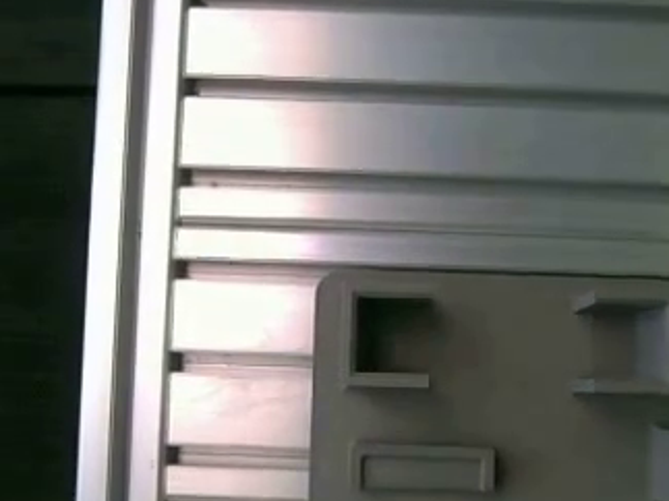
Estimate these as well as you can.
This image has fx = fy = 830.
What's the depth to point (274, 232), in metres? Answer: 0.360 m
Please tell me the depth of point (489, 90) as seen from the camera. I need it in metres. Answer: 0.364 m
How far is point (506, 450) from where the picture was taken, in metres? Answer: 0.331 m
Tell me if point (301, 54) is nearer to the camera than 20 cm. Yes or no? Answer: no
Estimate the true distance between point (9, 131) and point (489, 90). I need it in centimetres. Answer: 107.6 cm
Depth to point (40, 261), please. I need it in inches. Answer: 49.2 in
